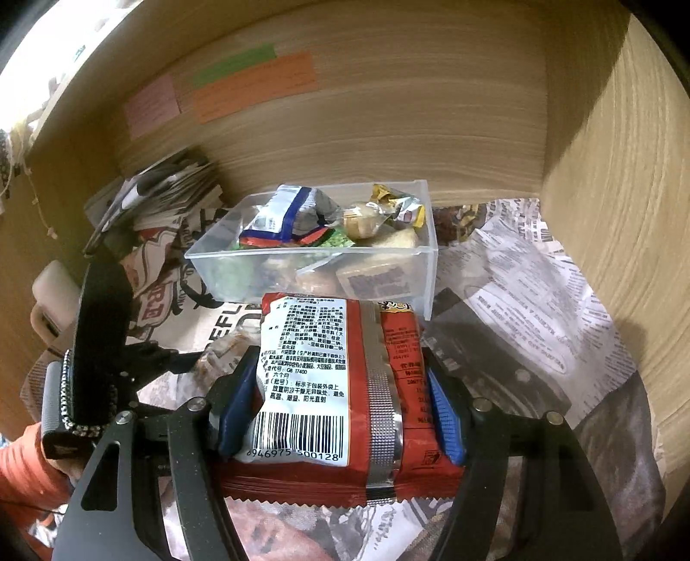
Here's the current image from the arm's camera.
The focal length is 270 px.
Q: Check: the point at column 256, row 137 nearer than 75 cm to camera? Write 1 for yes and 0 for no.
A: 1
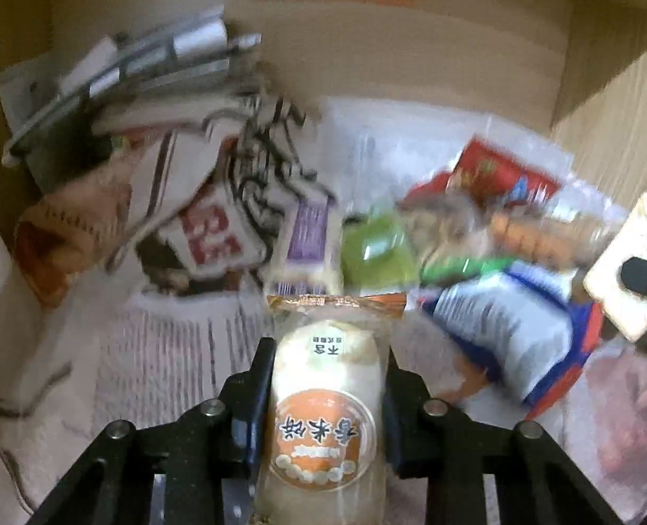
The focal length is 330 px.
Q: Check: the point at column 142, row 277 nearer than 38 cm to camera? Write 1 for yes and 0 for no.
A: 1
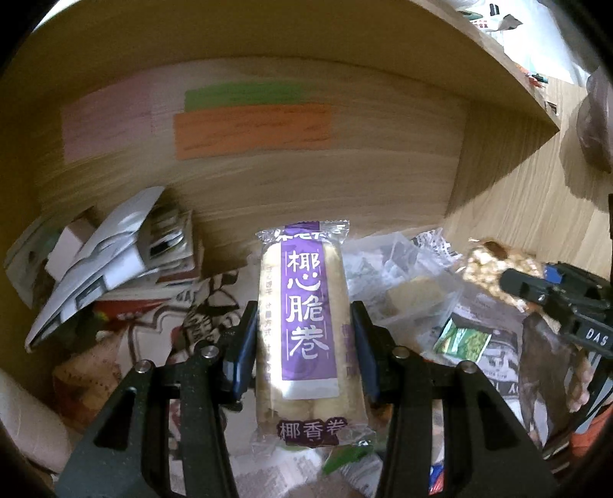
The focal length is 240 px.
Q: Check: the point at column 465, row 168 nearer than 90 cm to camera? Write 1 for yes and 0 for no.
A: 1
